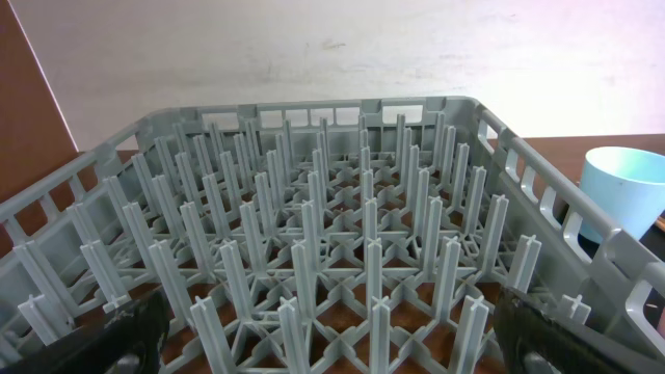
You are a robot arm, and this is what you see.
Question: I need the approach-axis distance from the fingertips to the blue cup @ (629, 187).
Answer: Approx. 0.202 m

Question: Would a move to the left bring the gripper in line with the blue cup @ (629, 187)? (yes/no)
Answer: No

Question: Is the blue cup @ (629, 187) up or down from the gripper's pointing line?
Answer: Down

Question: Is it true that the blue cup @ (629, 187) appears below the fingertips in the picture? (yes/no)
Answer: No

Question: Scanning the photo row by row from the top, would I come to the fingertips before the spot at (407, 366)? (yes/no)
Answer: Yes

